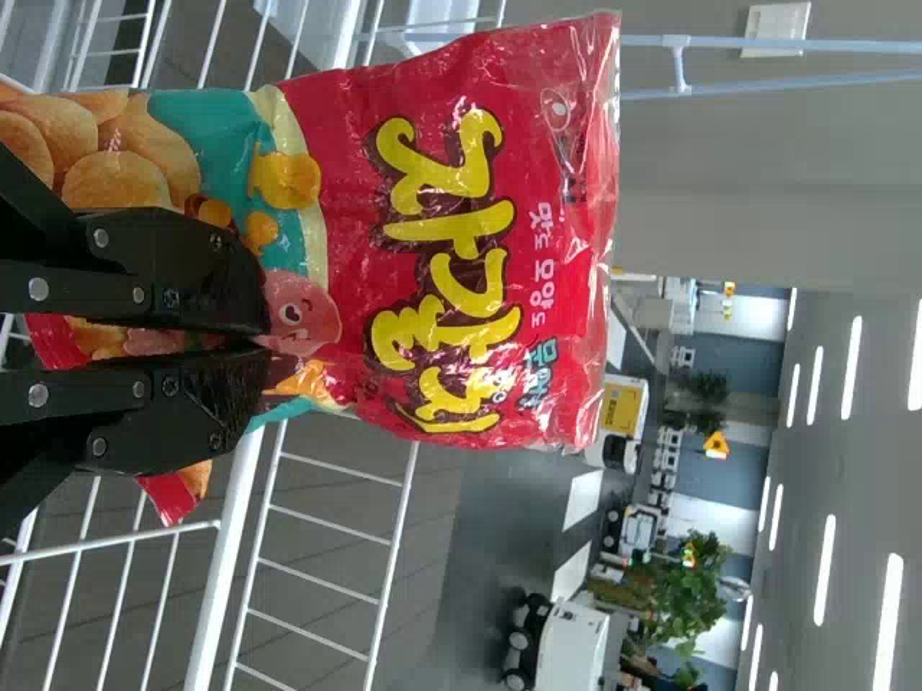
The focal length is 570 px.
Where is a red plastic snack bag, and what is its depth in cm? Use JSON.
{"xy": [466, 157], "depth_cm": 18.4}
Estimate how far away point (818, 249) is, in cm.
144.8
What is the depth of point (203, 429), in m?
0.150
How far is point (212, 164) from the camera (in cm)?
17.7
